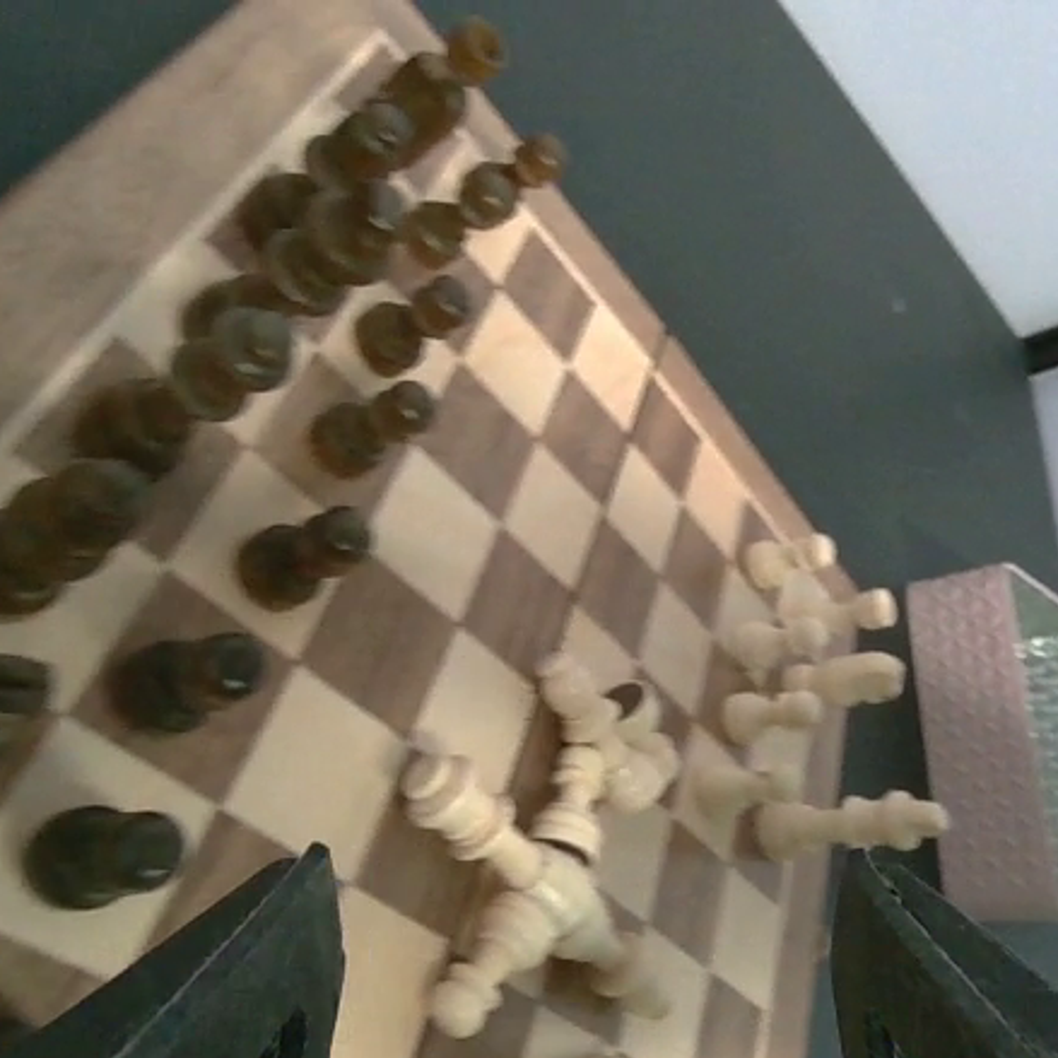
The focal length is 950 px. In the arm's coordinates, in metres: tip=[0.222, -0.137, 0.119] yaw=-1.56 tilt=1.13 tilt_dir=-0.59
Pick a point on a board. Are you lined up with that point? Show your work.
Board: at (577, 504)
Where the gripper would land, going straight down: (163, 928)
Gap right in the picture ≈ 0.093 m
Gap up in the picture ≈ 0.111 m
Picture right, in the arm's axes = (cos(yaw), sin(yaw)) = (cos(-1.56), sin(-1.56)) = (0.011, -1.000)
Picture up, in the arm's axes = (-sin(yaw), cos(yaw)) = (1.000, 0.011)
Move = gap right · picture right + gap up · picture up = 0.093 · (0.011, -1.000) + 0.111 · (1.000, 0.011) = (0.112, -0.092) m
Target = tip + move = (0.222, -0.137) + (0.112, -0.092) = (0.334, -0.229) m
Length of the move = √(0.112² + (-0.092)²) = 0.145 m
Lined up (within 0.02 m)? 0.145 ≥ 0.02, so no
